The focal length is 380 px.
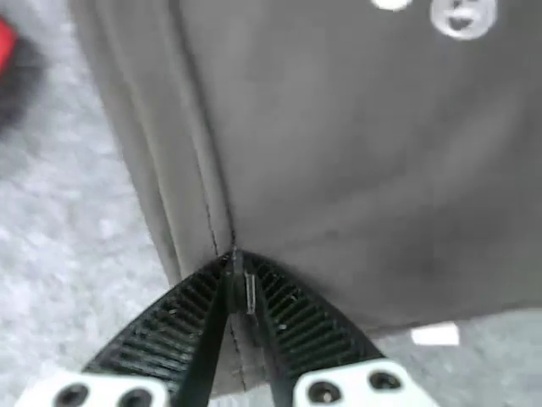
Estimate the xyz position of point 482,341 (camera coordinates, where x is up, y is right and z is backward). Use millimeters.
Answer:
(-52, 81, -146)

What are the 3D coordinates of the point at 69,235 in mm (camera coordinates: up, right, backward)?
(-10, -66, -127)

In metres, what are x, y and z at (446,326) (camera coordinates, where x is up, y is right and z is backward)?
(-0.045, 0.066, -0.144)

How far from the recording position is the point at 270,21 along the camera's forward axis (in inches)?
4.40

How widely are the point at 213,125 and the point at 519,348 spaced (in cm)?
14.2

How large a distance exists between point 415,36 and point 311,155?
46mm

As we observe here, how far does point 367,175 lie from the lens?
4.77 inches

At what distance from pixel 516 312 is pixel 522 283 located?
0.013 metres

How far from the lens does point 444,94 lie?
0.116m

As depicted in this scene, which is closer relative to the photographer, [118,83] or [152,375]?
[152,375]

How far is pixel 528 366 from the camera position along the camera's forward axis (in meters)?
0.148

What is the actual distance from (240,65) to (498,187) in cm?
9.0

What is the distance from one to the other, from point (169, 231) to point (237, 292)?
0.100 ft

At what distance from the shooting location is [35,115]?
115mm

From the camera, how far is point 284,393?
0.250 ft

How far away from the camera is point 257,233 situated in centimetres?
12.7

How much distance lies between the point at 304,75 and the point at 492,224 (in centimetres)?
8.0

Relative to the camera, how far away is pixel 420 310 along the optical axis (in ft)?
0.448

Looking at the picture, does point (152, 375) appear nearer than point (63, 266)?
Yes

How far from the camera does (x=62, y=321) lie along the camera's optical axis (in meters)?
0.137

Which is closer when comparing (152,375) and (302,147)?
(152,375)
